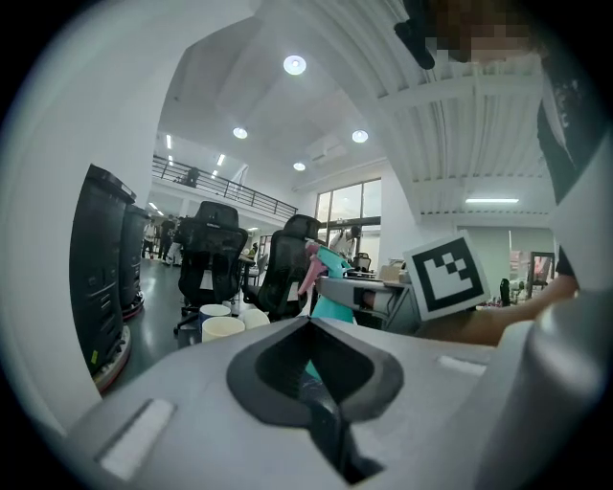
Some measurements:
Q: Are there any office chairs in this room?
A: Yes, there are black office chairs in the background.
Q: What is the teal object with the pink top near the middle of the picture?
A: It looks like a spray bottle with a pink trigger.
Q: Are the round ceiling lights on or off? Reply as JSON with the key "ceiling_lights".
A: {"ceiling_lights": "on"}
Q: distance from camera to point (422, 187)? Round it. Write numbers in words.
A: eight feet
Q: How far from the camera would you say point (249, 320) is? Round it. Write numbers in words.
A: one foot
